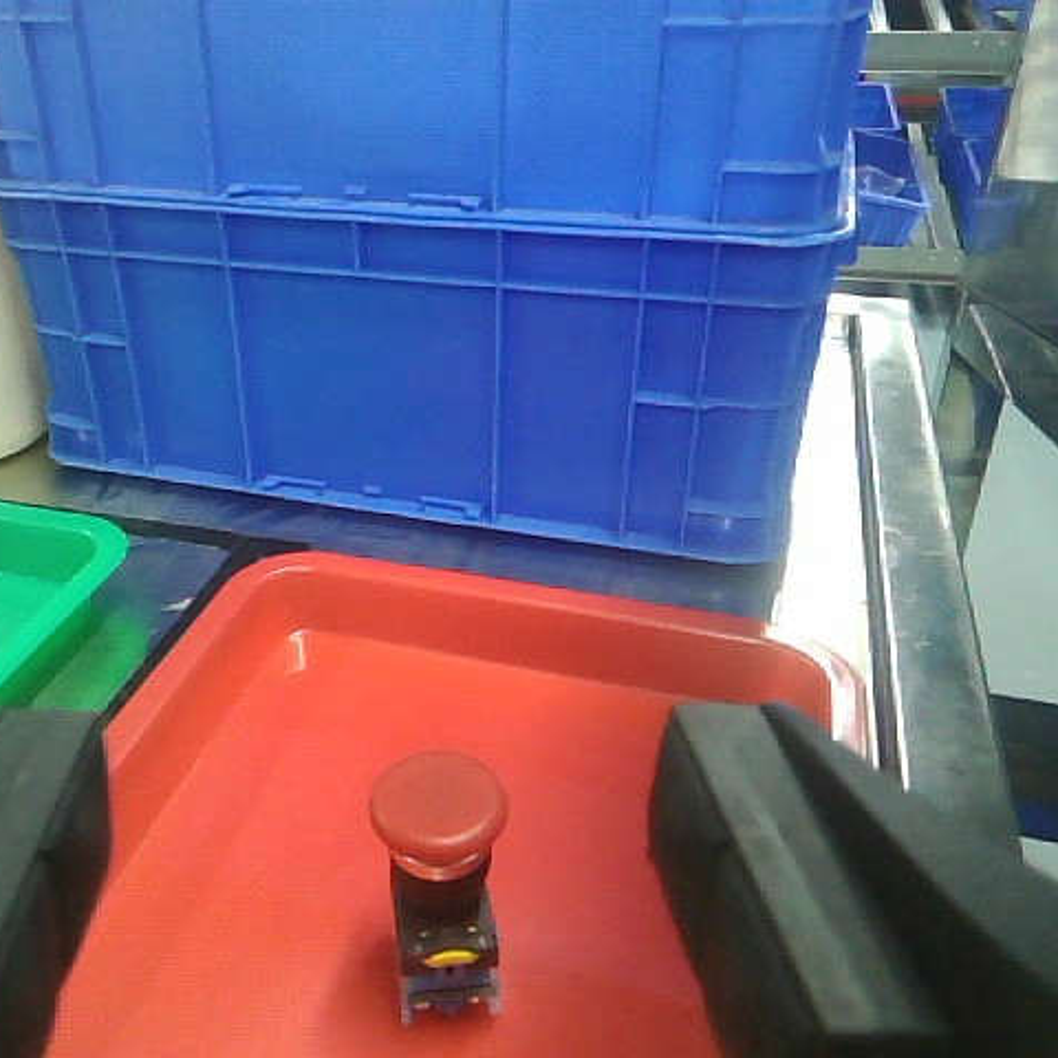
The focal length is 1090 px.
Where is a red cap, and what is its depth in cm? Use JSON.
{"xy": [437, 803], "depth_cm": 29.7}
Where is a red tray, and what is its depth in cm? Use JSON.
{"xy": [241, 937], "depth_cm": 35.1}
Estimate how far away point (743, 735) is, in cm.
10.3
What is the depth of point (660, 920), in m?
0.351
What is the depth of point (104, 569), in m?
0.492
